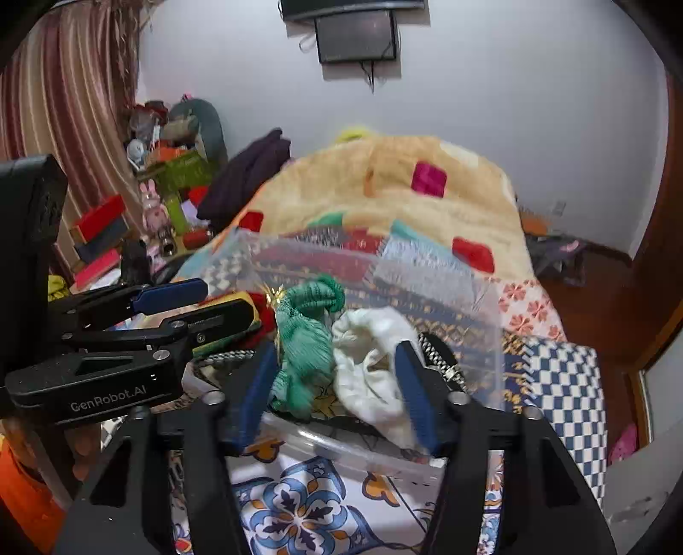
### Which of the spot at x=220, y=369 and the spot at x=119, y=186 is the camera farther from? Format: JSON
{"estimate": "spot at x=119, y=186"}

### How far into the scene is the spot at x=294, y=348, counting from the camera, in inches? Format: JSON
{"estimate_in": 5.9}

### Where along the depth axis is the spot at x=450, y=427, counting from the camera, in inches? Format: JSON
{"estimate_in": 2.6}

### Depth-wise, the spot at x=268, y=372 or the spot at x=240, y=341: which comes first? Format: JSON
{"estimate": "spot at x=268, y=372"}

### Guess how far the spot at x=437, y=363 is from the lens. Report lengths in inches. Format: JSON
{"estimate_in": 7.8}

